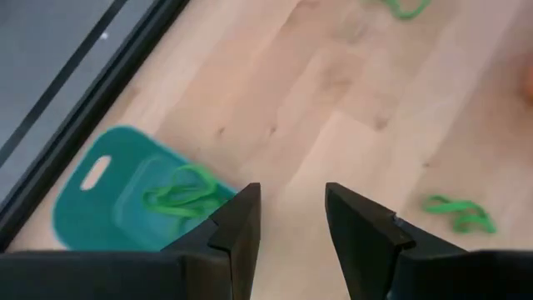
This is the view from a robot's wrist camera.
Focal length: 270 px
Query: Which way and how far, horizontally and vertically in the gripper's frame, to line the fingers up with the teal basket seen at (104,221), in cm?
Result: Left 16.2 cm; down 8.9 cm
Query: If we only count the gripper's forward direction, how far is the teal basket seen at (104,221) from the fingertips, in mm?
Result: 114 mm
